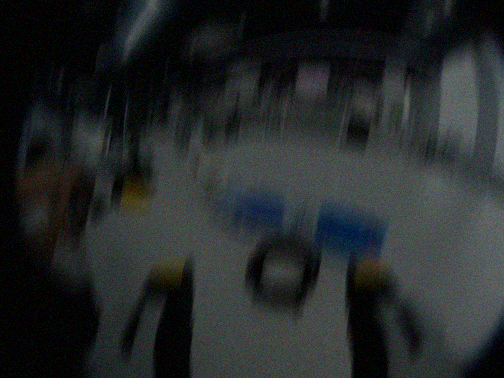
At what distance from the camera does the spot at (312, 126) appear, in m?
~1.06 meters
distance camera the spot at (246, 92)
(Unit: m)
~4.68 meters
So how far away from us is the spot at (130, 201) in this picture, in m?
~0.19 meters
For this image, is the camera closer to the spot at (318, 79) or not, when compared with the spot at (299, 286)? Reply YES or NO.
NO
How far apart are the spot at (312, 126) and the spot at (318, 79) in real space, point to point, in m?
~2.34 meters
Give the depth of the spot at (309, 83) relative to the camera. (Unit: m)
~2.62 meters
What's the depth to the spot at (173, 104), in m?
~4.51 meters
